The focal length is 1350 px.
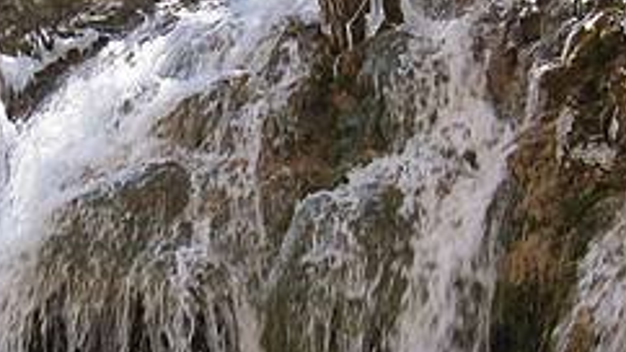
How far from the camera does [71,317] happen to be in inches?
308

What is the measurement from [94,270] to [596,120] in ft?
9.72

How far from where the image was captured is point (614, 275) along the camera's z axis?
6.26 meters

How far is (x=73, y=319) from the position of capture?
25.6 ft

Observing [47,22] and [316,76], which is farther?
[47,22]

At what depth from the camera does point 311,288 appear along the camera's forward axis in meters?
7.36

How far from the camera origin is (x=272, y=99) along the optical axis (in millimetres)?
8589

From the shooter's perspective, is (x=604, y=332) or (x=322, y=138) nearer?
(x=604, y=332)

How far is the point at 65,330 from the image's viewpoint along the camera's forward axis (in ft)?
25.7

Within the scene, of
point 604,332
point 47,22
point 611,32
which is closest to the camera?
point 604,332

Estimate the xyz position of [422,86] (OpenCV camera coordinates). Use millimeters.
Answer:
(646, -531, 8108)

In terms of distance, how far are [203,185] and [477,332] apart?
207 cm

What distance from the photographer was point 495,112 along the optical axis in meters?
7.72

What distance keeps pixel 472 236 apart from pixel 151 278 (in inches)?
72.9

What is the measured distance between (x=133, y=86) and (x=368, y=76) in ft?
6.61

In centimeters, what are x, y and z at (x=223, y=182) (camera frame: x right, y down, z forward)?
(-54, 4, 811)

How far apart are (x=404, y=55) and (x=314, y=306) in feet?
5.98

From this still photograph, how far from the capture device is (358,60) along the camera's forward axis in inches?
336

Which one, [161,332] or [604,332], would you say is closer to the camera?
[604,332]

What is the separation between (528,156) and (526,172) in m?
0.11

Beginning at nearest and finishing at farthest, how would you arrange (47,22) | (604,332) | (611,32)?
(604,332) < (611,32) < (47,22)

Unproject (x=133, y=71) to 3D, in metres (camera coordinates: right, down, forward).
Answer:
(-1.33, -0.78, 9.89)

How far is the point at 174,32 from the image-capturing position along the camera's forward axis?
10140 mm
